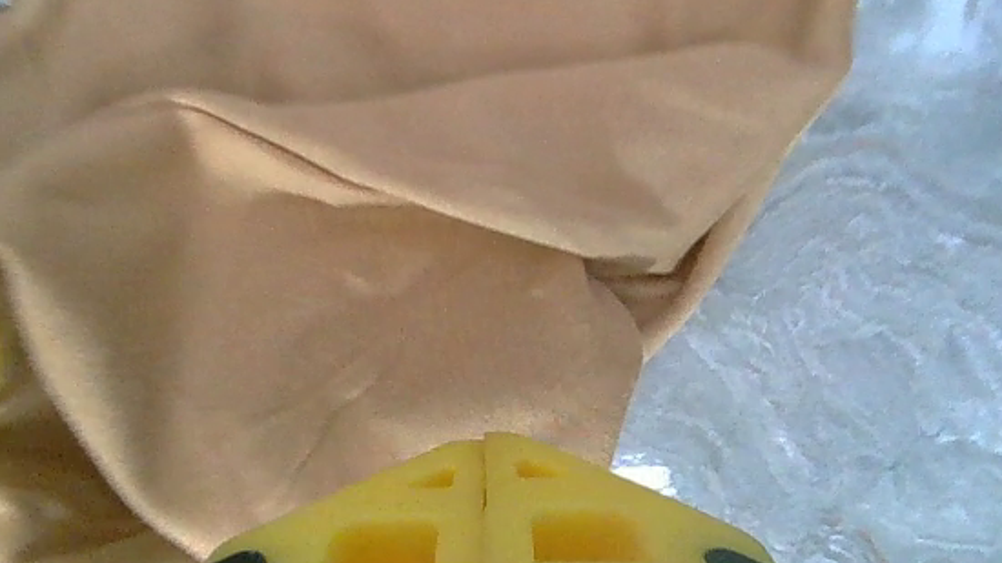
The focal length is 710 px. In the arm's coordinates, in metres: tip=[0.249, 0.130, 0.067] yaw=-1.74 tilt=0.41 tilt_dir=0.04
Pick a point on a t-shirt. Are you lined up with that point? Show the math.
T-shirt: pixel (438, 4)
Going straight down, the gripper lands at: (497, 407)
Error right in the picture ≈ -0.012 m
Error up in the picture ≈ 0.074 m
Picture right, in the arm's axes = (cos(yaw), sin(yaw)) = (cos(-1.74), sin(-1.74)) = (-0.168, -0.986)
Picture up, in the arm's axes = (-sin(yaw), cos(yaw)) = (0.986, -0.168)
Move = error right * picture right + error up * picture up = -0.012 * (-0.168, -0.986) + 0.074 * (0.986, -0.168) = (0.075, -0.001) m
New position = tip + move = (0.249, 0.130) + (0.075, -0.001) = (0.324, 0.129) m
Distance to move = sqrt(0.075^2 + (-0.001)^2) = 0.075 m
Lined up (within 0.02 m)? 0.075 >= 0.02, so no
